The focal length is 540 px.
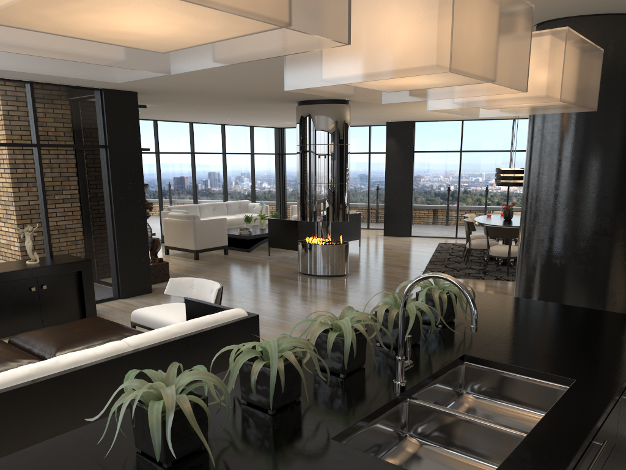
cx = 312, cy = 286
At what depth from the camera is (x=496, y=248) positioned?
8884 mm

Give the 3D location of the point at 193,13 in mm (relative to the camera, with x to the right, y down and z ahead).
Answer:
(-196, -449, 886)

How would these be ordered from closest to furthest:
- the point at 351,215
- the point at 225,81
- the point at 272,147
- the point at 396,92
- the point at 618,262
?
the point at 396,92
the point at 618,262
the point at 225,81
the point at 351,215
the point at 272,147

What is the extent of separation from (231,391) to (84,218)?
586 centimetres

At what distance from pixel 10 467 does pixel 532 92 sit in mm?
2107

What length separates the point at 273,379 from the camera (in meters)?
1.60

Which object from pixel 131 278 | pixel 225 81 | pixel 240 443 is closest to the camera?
pixel 240 443

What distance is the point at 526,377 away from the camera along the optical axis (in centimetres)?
205

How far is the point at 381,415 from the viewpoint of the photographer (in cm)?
173

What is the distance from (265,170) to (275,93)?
24.6ft

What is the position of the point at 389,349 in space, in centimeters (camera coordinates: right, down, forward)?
(32, 26, 225)

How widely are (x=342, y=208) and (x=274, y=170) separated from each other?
23.1ft

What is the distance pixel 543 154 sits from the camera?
3.75 meters

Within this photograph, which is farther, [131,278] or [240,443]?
[131,278]

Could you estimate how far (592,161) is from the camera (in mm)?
3640

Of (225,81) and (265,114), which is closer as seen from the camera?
(225,81)

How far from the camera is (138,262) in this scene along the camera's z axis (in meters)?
7.51

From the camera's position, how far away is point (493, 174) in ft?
40.8

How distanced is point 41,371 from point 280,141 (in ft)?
42.5

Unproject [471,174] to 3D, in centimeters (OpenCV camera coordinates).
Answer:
(370, -263, 1260)

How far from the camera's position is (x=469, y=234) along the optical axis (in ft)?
31.1

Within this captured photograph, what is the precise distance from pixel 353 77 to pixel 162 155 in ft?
38.0

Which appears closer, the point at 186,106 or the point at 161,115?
the point at 186,106
